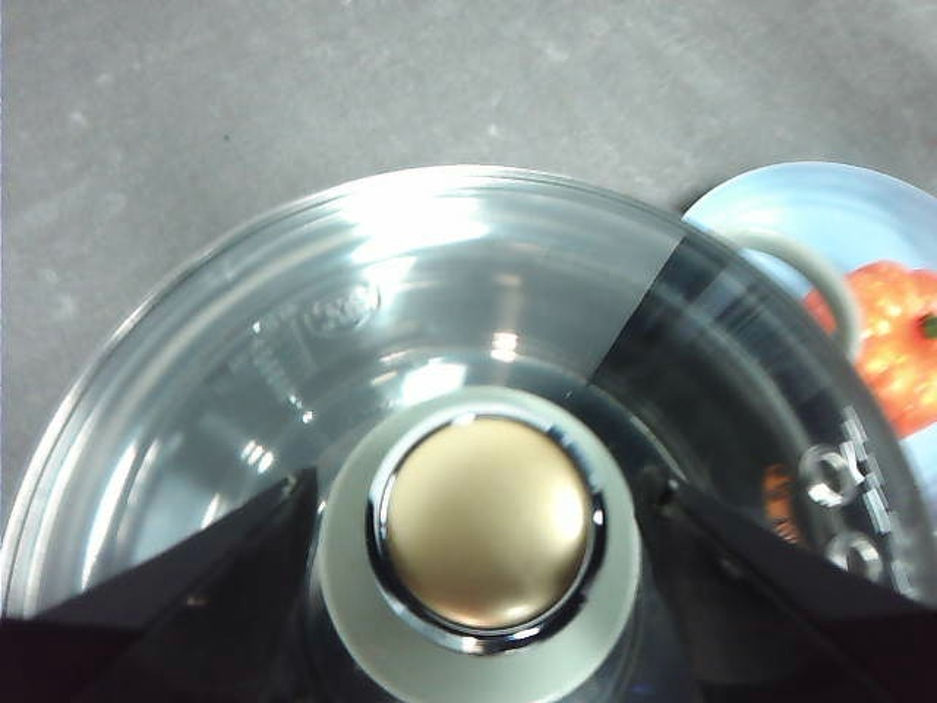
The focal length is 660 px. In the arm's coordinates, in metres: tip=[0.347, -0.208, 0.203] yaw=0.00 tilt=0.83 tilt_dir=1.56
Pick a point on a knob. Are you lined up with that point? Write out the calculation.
Knob: pixel (483, 529)
Spot straight below the gripper: (479, 486)
Gap right in the picture ≈ 0.001 m
Gap up in the picture ≈ -0.009 m
Picture right, in the arm's axes = (cos(yaw), sin(yaw)) = (cos(0.00), sin(0.00)) = (1.000, 0.000)
Picture up, in the arm's axes = (-sin(yaw), cos(yaw)) = (0.000, 1.000)
Move = gap right × picture right + gap up × picture up = 0.001 × (1.000, 0.000) + (-0.009) × (0.000, 1.000) = (0.001, -0.009) m
Target = tip + move = (0.347, -0.208) + (0.001, -0.009) = (0.348, -0.217) m
Length of the move = √(0.001² + (-0.009)²) = 0.009 m
Lined up (within 0.02 m)? 0.009 < 0.02, so yes
